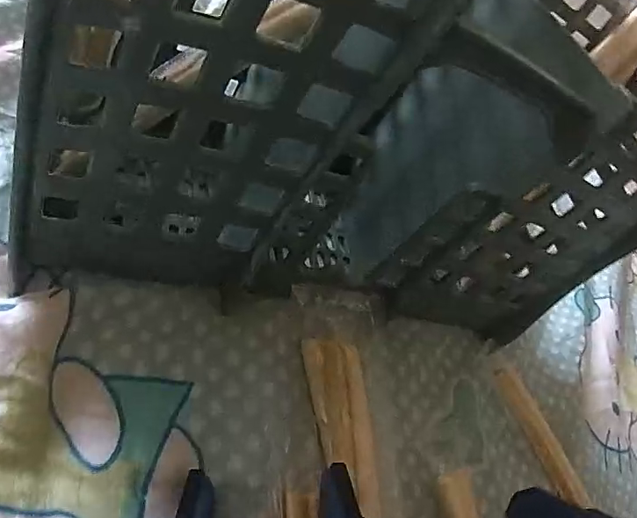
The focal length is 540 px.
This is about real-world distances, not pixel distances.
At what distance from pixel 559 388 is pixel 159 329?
6.55 inches

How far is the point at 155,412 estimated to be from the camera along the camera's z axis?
11.9cm

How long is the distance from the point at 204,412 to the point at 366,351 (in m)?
0.058

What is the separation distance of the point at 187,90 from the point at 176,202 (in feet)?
0.101

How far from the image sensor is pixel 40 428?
0.335ft

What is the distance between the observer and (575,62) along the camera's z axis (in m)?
0.114

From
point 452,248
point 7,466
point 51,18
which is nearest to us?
point 51,18

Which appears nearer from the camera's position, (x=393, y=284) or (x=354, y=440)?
(x=354, y=440)

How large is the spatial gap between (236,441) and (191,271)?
0.147 ft

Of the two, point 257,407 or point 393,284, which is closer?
point 257,407

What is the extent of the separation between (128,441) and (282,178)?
0.068 meters

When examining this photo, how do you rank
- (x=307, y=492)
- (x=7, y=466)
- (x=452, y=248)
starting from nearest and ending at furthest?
(x=7, y=466), (x=307, y=492), (x=452, y=248)

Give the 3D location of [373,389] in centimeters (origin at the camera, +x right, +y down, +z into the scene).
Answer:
(1.7, 3.8, 15.7)

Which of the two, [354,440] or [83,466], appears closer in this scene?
[83,466]

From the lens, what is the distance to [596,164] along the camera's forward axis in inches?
4.87

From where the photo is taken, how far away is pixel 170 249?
0.129 metres

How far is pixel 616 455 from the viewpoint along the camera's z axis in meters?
0.210

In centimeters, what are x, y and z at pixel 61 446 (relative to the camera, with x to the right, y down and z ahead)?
(-5.5, 3.9, 10.3)

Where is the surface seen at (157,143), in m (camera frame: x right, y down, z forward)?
(-0.030, -0.023, 0.101)

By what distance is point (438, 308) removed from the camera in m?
0.180

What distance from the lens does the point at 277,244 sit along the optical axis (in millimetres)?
138

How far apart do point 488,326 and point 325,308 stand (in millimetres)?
73

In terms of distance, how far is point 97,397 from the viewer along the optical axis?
0.114 metres
